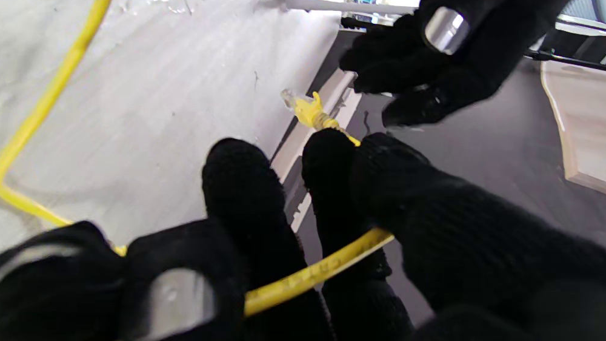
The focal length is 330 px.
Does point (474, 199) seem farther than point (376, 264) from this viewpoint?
No

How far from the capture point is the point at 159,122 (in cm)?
25.3

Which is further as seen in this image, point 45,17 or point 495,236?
point 45,17

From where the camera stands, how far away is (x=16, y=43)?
0.453 ft

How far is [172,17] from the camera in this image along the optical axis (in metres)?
0.229

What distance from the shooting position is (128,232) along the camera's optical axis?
25.6 cm

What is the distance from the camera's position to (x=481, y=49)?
0.170m

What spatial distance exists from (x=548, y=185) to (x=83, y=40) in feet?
2.435

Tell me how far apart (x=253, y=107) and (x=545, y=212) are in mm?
541

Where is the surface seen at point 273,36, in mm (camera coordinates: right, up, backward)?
(-39, 178, -435)

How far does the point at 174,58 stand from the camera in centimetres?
24.6

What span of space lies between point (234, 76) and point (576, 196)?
651mm

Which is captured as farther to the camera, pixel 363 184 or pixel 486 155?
pixel 486 155

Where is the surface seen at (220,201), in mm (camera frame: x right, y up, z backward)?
(-22, -8, -87)

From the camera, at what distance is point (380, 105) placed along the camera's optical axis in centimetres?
76.4

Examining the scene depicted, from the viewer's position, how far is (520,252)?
2.20 inches

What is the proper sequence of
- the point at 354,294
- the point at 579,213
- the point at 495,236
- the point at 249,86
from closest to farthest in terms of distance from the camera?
the point at 495,236, the point at 354,294, the point at 249,86, the point at 579,213

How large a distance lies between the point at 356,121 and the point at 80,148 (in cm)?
59.9

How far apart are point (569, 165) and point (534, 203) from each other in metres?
0.149

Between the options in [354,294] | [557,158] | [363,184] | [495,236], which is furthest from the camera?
[557,158]

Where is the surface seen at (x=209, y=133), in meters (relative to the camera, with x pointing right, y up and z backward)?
(-0.096, 0.038, -0.338)

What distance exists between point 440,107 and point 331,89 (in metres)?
0.643

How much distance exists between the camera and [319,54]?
29.57 inches
